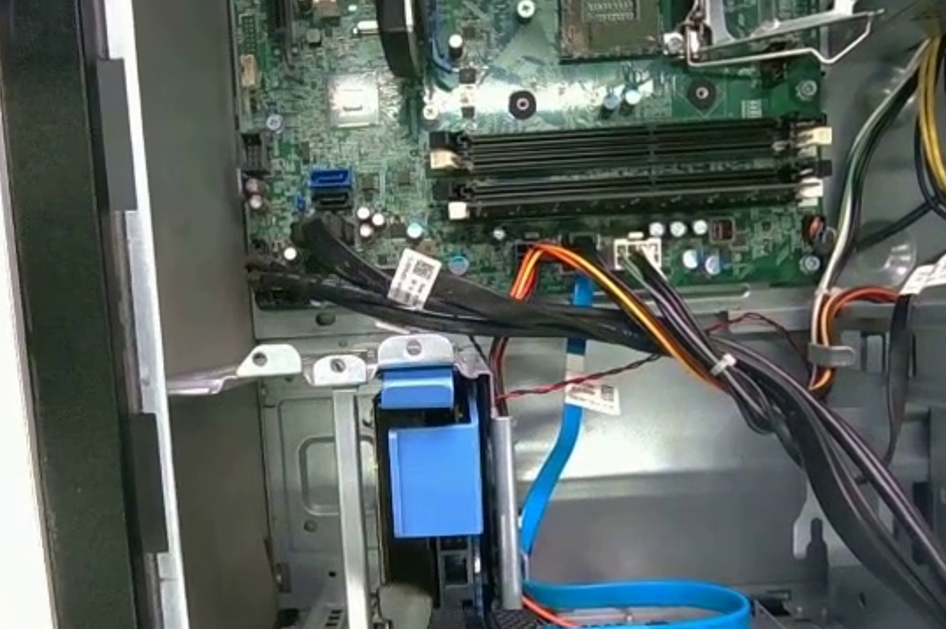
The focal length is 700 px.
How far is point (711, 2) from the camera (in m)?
0.283
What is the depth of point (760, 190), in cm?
27.6
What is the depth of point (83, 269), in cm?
14.6
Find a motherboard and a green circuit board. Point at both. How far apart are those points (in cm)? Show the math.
Motherboard: pixel (475, 101), depth ≈ 29.5 cm
Green circuit board: pixel (326, 106), depth ≈ 29.6 cm
Offset across the image ≈ 6.3 cm
Depth offset = 29.6 − 29.5 = 0.1 cm
Total distance = √(offset across the image² + depth offset²) = √(6.3² + 0.1²) = 6.3 cm
